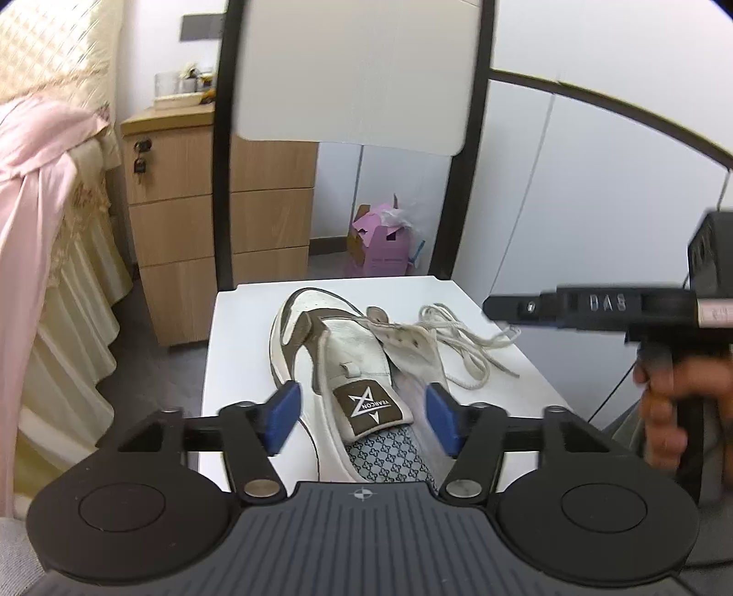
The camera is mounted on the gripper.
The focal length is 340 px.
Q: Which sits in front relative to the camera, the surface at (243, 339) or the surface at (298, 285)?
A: surface at (243, 339)
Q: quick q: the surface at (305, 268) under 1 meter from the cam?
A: yes
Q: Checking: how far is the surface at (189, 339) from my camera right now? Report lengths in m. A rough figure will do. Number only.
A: 0.79
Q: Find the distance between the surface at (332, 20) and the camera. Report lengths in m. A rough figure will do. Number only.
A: 0.29
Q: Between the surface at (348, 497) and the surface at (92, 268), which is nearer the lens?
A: surface at (348, 497)
